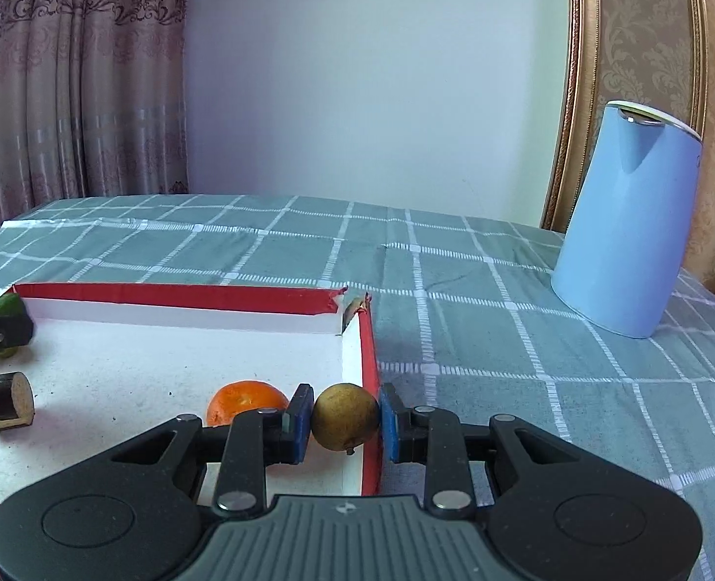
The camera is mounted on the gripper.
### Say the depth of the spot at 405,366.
9.7 inches.

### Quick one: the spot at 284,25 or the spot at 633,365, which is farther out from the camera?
The spot at 284,25 is more distant.

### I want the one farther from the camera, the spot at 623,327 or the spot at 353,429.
The spot at 623,327 is more distant.

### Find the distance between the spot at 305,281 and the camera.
Approximately 13.4 inches.

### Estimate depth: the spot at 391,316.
Looks like 11.8 inches.

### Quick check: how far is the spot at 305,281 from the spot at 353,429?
It comes to 9.3 inches.

